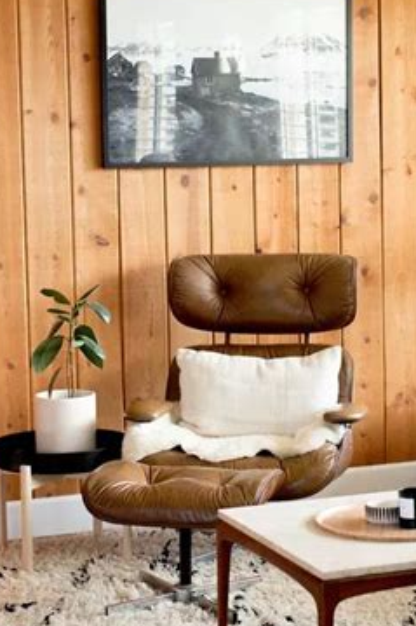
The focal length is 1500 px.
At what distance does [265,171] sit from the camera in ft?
17.3

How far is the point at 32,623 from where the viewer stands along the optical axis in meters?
4.17

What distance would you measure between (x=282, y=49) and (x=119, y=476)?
178 cm

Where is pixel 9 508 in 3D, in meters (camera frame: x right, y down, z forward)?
(-0.67, 0.66, 5.10)

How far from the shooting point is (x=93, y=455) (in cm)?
465

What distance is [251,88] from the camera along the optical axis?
5.19 metres

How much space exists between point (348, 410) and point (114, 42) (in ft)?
4.88

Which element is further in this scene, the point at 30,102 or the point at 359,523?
the point at 30,102

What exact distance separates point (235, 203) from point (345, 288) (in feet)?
1.95

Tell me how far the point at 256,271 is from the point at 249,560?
3.08 ft

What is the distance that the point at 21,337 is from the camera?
507 cm

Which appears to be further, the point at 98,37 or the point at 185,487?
the point at 98,37

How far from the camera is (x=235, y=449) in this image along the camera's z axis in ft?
15.0

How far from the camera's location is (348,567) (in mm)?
3292

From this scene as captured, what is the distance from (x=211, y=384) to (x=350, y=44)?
1376 millimetres

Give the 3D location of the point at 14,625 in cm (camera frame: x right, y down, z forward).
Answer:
(-53, 86, 416)

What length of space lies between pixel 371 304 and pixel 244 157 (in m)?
0.73

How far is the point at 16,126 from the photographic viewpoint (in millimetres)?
4990

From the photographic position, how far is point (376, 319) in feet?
17.9

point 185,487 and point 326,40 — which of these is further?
point 326,40

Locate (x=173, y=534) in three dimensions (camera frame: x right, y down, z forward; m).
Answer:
(-0.12, 0.74, 5.05)
